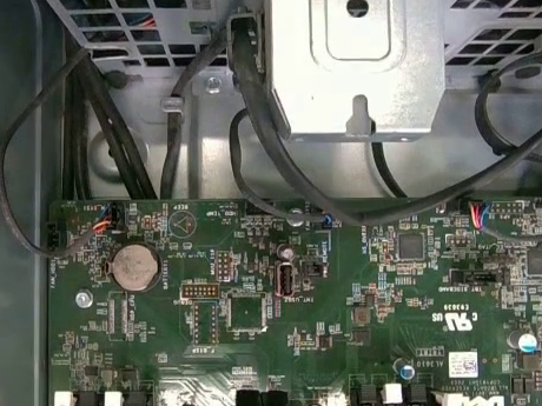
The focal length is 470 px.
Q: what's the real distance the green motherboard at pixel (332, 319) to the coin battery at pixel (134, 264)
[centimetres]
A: 9.0
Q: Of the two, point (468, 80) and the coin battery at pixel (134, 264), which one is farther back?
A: point (468, 80)
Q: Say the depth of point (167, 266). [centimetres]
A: 20.5
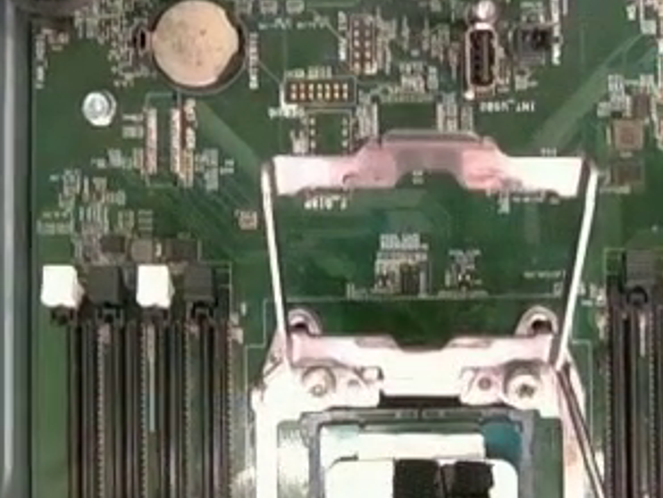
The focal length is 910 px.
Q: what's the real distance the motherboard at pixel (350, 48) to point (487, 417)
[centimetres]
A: 9.0
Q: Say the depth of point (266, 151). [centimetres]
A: 20.9
